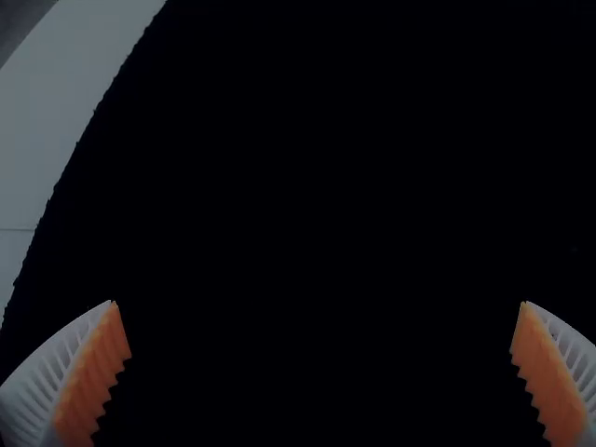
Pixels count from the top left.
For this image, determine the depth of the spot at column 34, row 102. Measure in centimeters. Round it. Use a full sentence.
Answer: The distance from the camera to the spot at column 34, row 102 is 39 cm.
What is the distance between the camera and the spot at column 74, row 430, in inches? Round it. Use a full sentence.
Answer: Measured from the camera, the spot at column 74, row 430 is 4 in away.
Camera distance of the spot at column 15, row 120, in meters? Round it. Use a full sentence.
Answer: Measured from the camera, the spot at column 15, row 120 is 0.38 m away.
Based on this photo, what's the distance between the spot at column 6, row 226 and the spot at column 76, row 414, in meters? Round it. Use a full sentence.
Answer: As the crow flies, the spot at column 6, row 226 to the spot at column 76, row 414 is 0.28 m.
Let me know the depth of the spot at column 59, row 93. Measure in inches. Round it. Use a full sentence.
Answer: Along the camera's viewing axis, the spot at column 59, row 93 is 15 in out.
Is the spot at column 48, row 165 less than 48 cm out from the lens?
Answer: Yes.
